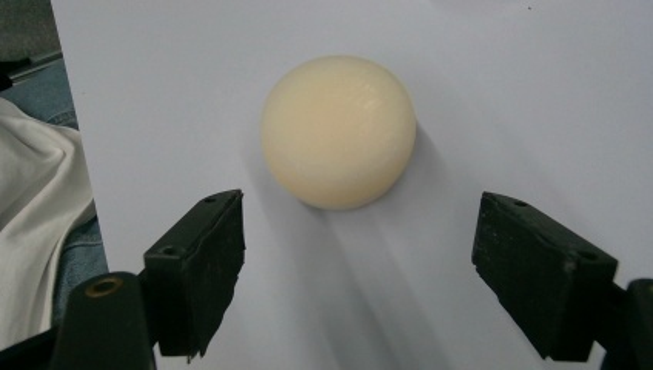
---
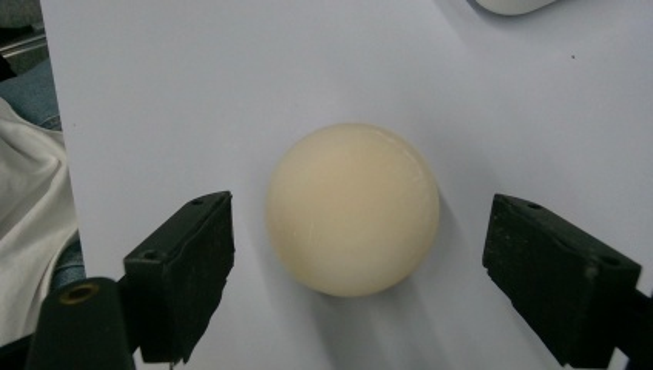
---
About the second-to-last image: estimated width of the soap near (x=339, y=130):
6 cm
